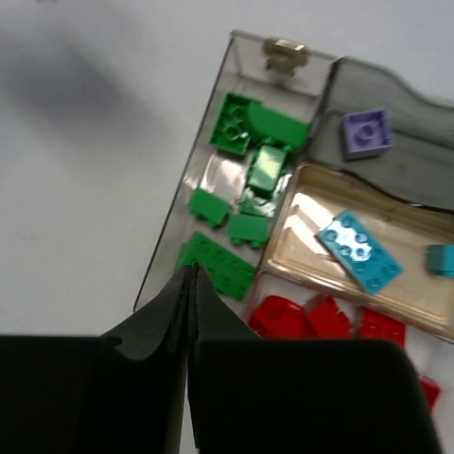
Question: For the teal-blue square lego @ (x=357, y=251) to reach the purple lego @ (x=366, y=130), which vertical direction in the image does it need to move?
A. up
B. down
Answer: A

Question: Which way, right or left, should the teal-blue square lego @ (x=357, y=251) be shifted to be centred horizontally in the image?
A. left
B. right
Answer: A

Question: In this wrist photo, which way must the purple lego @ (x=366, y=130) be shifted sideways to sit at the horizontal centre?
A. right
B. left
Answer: B

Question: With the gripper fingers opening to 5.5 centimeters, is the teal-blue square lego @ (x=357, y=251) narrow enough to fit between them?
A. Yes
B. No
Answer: A

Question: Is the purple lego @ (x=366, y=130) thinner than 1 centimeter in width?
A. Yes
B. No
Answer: B

